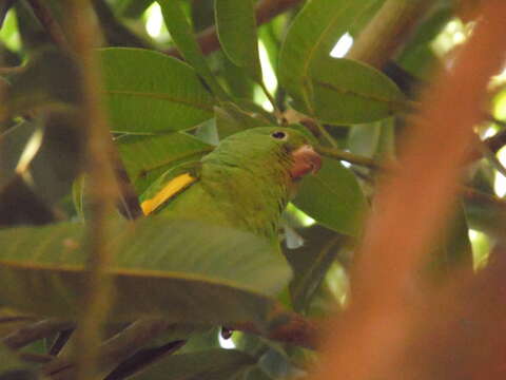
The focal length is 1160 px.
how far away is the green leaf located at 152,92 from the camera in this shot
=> approximately 0.547 meters
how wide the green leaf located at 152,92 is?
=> approximately 0.038 meters
